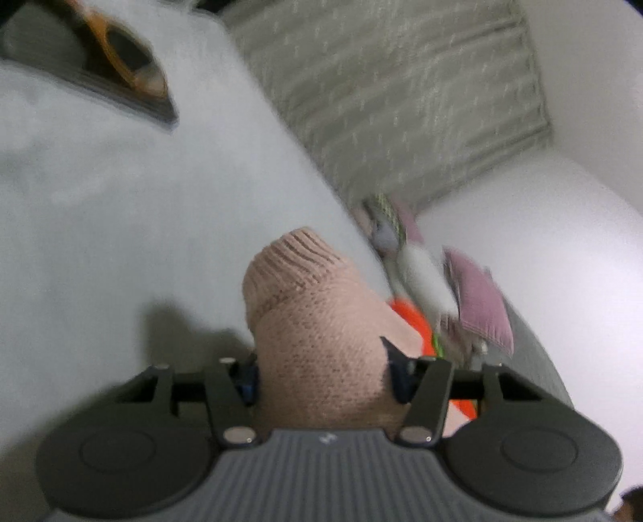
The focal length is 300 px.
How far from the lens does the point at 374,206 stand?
7.654ft

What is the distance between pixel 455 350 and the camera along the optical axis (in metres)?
1.389

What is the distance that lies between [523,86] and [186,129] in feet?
9.485

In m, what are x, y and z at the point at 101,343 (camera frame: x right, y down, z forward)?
(-0.103, 0.031, 0.105)

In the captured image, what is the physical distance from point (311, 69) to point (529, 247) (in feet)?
6.717

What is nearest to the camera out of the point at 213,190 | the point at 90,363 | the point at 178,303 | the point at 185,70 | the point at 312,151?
the point at 90,363

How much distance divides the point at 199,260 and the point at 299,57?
201.0 centimetres

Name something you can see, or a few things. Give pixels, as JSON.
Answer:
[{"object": "pink knit sweater", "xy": [317, 333]}]

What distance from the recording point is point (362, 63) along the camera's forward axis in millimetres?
1685

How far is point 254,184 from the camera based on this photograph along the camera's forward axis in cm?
40.6

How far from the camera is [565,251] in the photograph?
1.703 meters

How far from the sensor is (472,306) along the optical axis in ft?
4.221

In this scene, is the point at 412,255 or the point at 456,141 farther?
the point at 456,141

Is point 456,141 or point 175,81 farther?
point 456,141

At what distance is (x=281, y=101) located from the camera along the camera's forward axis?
1.796 meters

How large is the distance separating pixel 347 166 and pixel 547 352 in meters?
1.959

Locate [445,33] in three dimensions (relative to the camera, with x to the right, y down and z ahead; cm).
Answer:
(87.6, -178.8, 153.0)

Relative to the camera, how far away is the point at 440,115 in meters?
2.009
